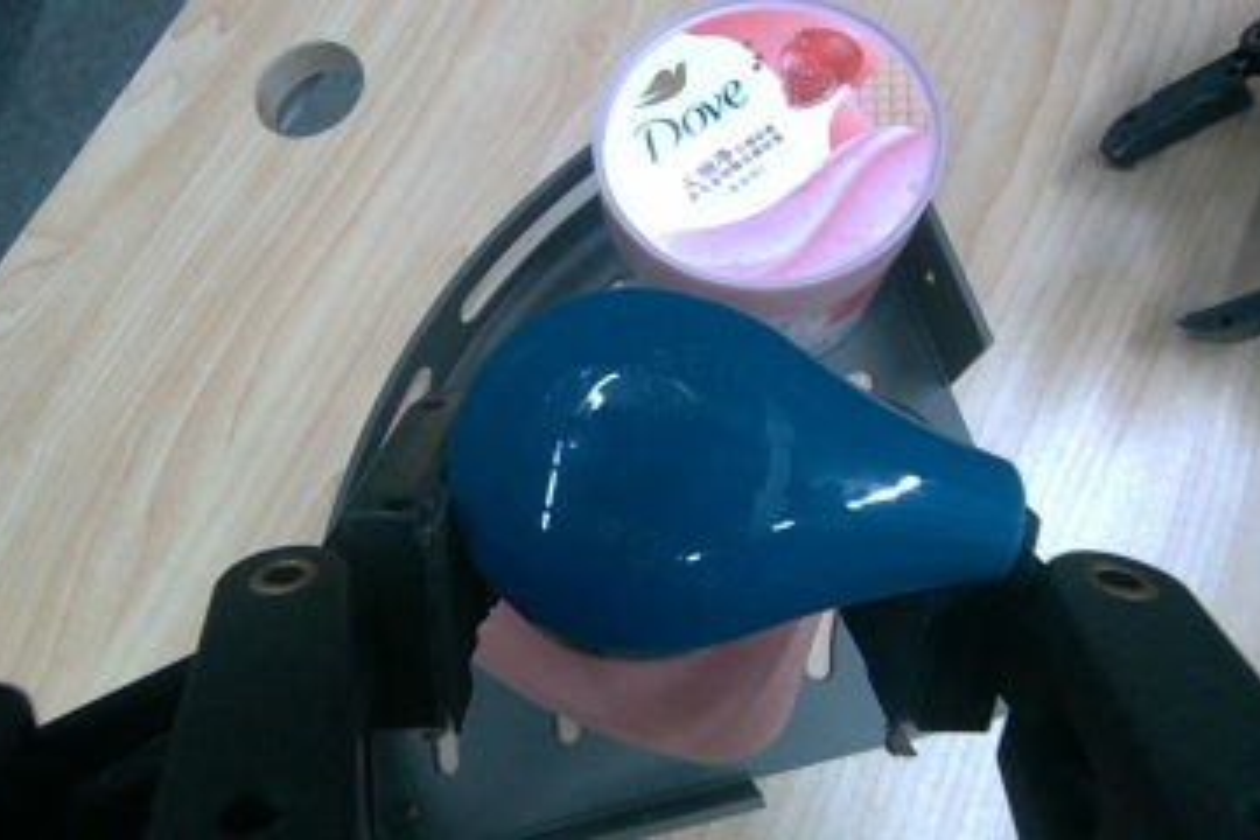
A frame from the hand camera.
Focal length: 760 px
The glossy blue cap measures 48mm across.
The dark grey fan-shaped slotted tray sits 237mm from the camera.
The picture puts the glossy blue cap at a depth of 74mm.
